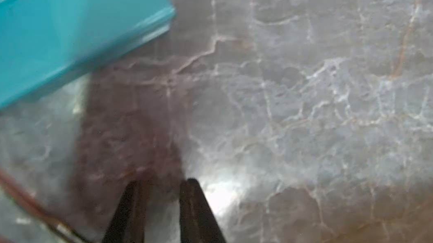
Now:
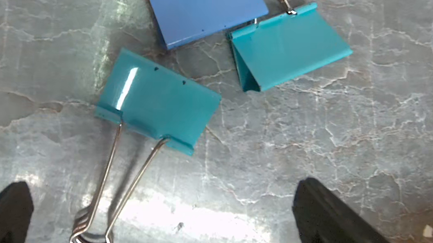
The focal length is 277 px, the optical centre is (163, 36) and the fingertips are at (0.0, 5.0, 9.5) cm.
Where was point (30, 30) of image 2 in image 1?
out of view
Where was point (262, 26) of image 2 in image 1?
out of view
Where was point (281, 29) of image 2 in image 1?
out of view
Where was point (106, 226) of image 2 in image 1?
out of view
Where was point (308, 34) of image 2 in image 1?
out of view
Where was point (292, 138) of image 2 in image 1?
[134, 160]
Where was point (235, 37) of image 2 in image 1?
out of view
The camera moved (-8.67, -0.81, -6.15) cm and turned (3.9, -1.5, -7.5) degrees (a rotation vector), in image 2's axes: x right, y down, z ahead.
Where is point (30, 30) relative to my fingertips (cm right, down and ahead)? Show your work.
Same point in image 1: out of view, so can't triangulate
Estimated depth ≈ 13.8 cm
Right of the camera = (x - centre x) × depth / focal length = (30 - 163) × 13.8 / 277 = -6.6 cm
Down from the camera = (y - centre y) × depth / focal length = (30 - 36) × 13.8 / 277 = -0.3 cm
Offset = (right, down, depth) - fingertips = (-6.6, -0.3, 13.8) - (0.0, 5.0, 9.5) = (-6.6, -5.3, 4.3) cm
Between the fingers? no
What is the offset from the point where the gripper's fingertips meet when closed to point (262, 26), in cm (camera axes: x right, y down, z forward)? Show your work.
Same point in image 1: out of view, so can't triangulate
Estimated depth ≈ 14.6 cm
Right of the camera = (x - centre x) × depth / focal length = (262 - 163) × 14.6 / 277 = 5.2 cm
Down from the camera = (y - centre y) × depth / focal length = (26 - 36) × 14.6 / 277 = -0.5 cm
Offset = (right, down, depth) - fingertips = (5.2, -0.5, 14.6) - (0.0, 5.0, 9.5) = (5.2, -5.5, 5.1) cm
Between the fingers? no
